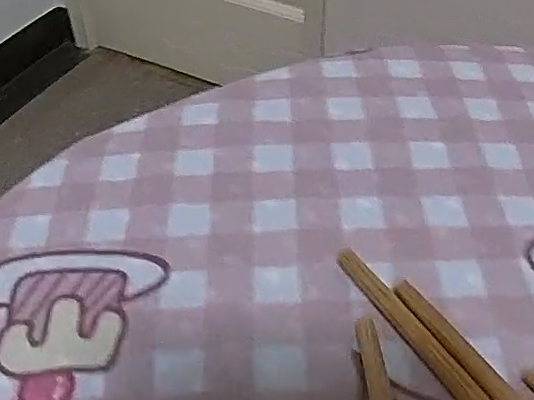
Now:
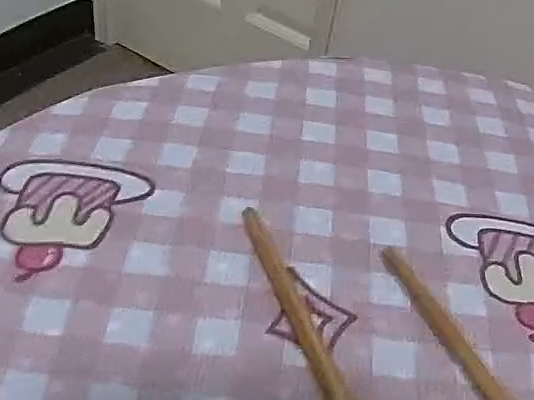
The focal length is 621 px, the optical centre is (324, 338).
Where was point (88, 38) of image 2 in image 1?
[69, 46]
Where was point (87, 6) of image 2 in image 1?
[62, 15]
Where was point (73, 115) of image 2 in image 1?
[53, 186]
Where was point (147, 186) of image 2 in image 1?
[160, 270]
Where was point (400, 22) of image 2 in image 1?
out of view
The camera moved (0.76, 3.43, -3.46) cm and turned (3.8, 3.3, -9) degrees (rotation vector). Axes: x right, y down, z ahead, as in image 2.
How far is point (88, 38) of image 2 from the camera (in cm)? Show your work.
In image 1: (69, 46)
Lens distortion: too large to triangulate
Estimated depth ≈ 145.2 cm
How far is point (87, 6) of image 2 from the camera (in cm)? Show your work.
In image 1: (62, 15)
Lens distortion: too large to triangulate
Estimated depth ≈ 138.9 cm
